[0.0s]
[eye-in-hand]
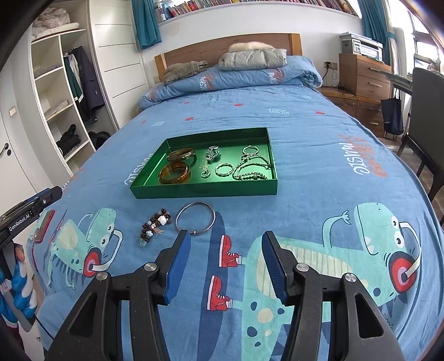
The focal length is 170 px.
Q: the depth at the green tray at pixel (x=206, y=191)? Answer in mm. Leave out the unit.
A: 304
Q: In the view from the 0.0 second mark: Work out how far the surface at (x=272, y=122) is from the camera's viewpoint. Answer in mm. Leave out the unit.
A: 540
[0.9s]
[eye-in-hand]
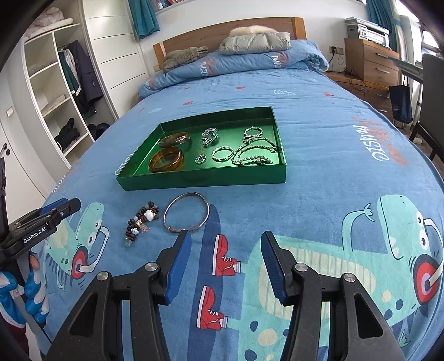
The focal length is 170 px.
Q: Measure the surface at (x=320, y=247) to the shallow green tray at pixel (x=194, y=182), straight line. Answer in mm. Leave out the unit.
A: 194
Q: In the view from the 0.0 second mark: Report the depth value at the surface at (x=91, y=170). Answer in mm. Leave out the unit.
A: 562
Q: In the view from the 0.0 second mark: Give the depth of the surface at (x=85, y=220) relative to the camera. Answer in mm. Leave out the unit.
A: 333
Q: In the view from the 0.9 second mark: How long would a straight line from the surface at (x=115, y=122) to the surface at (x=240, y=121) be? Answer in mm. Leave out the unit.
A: 885
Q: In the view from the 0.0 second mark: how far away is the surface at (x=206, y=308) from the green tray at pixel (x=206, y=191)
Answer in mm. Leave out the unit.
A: 194
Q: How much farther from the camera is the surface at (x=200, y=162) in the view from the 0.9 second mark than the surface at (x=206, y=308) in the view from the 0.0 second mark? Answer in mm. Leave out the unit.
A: 123
